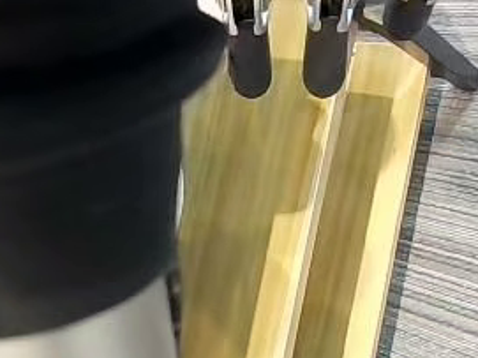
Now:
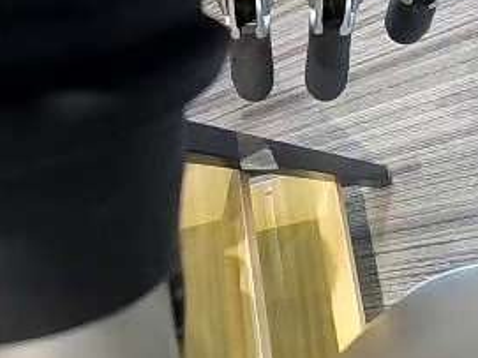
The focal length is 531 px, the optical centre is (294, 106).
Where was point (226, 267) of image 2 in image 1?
[305, 111]
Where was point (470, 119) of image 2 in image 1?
out of view
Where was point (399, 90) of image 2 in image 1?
out of view
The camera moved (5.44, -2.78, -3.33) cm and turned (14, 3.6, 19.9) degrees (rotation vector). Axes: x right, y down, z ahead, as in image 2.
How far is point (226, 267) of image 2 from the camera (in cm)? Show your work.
In image 1: (305, 111)
Lens distortion: small
With the camera's turn undone = (305, 111) rotated by (-14, -3.6, -19.9) degrees = (296, 243)
Parallax in x = 296 − 226 = 70 px
Pixels from centre = 296 − 294 = 2 px
Depth = (focal length × move right − pixels from centre × move ahead) / parallax = (531 × 5.44 − 2 × (-3.33)) / 70 = (2888.64 − (-6.66)) / 70 = 2895.3 / 70 = 41.4 cm
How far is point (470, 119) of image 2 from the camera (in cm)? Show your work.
In image 1: out of view, so can't triangulate
Estimated depth ≈ 56.9 cm
